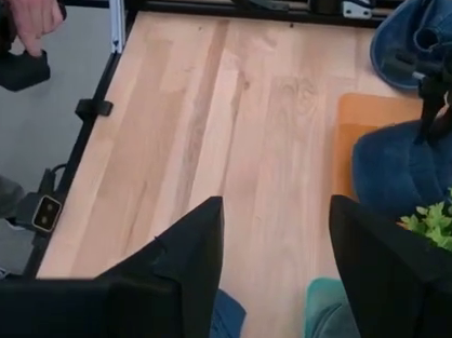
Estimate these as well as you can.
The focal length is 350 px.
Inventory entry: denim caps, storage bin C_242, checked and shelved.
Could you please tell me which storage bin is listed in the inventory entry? The storage bin listed is C_242.
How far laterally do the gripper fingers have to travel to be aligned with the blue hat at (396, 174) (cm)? 17.6 cm to the right, roughly.
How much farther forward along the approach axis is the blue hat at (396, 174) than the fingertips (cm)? Still 28.6 cm.
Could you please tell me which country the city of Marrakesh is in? Morocco
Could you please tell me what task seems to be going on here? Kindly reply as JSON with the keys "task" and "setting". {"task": "handling or sorting blue fabric items, possibly hats, with grippers", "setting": "wooden tabletop"}
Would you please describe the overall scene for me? A light wooden tabletop with a dark frame is seen from above, with black gripper fingers in the foreground. Dark blue fabric items, which look like hats, lie mostly on the right near an orange surface, along with some green leaves. On the left, a person's hand is partly visible beyond the edge of the table.
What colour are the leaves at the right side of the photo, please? They are green.
